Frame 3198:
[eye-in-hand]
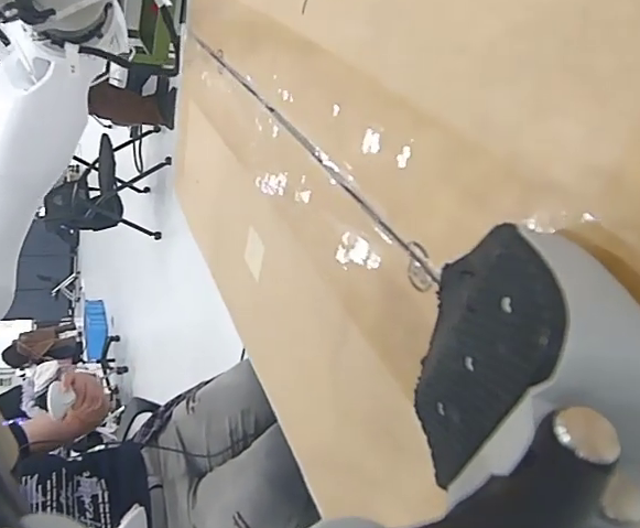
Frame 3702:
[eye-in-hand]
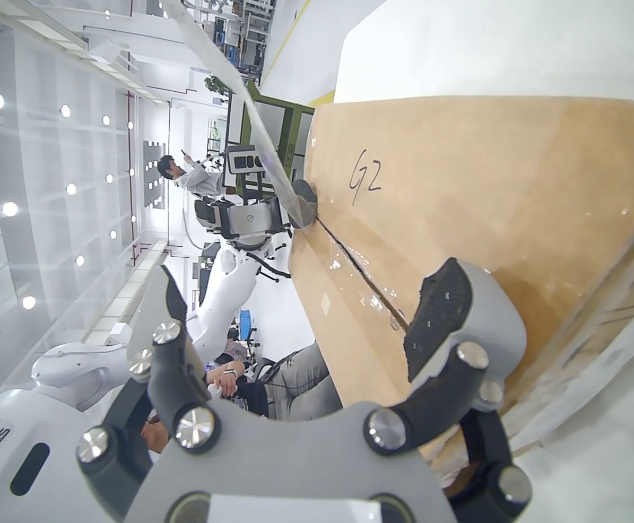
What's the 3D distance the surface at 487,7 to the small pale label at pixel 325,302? Approximately 38.1 centimetres
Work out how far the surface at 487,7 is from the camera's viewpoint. Approximately 25.8 centimetres
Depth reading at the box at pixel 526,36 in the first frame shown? Approximately 10.5 centimetres
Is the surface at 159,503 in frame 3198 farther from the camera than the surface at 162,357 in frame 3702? Yes
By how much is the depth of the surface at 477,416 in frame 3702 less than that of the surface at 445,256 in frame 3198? 6.3 centimetres
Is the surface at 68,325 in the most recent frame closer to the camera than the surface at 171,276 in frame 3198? No
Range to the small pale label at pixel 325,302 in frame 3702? Approximately 26.8 centimetres
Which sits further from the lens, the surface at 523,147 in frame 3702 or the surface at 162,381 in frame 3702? The surface at 523,147 in frame 3702
